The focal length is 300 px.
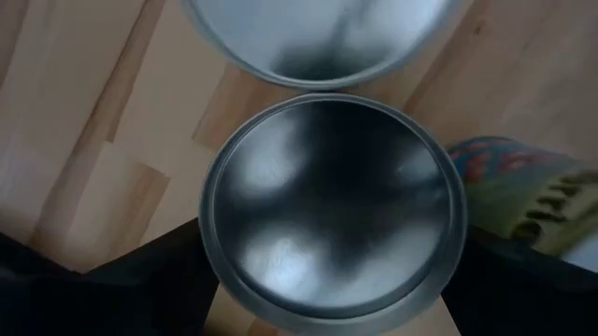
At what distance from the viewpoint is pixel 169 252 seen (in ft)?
0.225

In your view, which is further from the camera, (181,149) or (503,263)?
(181,149)

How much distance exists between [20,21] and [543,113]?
0.289m

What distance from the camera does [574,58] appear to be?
150 mm

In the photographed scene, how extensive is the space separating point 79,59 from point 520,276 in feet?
0.722

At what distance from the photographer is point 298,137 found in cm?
7.8

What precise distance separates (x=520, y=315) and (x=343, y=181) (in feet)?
0.157

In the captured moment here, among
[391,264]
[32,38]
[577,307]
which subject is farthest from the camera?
[32,38]

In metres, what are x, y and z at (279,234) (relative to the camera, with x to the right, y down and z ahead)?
(-0.005, 0.016, 0.078)

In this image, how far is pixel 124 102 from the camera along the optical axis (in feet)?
0.572

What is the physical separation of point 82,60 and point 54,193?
89 millimetres

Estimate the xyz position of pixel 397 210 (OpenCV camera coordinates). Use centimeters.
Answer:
(2.4, 1.0, 7.6)

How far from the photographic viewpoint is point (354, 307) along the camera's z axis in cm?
7.5

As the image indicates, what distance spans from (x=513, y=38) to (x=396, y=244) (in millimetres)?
140

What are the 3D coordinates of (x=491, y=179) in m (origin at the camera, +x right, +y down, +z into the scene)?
(0.075, 0.003, 0.119)

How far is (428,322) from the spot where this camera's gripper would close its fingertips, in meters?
0.140

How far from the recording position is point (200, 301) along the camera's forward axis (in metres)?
0.082

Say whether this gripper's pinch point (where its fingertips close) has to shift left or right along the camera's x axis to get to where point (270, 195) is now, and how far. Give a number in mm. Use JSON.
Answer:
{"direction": "left", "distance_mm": 18}

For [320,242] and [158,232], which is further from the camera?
[158,232]

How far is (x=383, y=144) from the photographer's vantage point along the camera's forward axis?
7.6cm

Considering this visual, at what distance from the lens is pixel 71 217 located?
0.198m

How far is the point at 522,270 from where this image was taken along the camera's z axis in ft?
0.208

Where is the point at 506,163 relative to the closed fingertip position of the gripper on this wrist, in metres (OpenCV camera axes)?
(0.074, -0.022, 0.012)

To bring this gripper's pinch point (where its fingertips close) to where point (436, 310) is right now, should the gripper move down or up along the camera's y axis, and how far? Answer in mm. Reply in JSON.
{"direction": "down", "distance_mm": 72}

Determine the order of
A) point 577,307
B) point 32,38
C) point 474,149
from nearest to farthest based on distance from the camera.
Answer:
point 577,307
point 474,149
point 32,38

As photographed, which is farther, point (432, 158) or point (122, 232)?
point (122, 232)

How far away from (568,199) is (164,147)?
185mm
